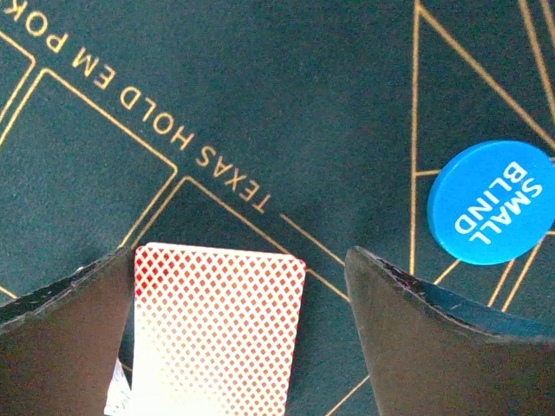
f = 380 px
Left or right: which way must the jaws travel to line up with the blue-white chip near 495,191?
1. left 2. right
2
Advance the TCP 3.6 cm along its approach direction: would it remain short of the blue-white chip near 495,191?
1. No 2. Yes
1
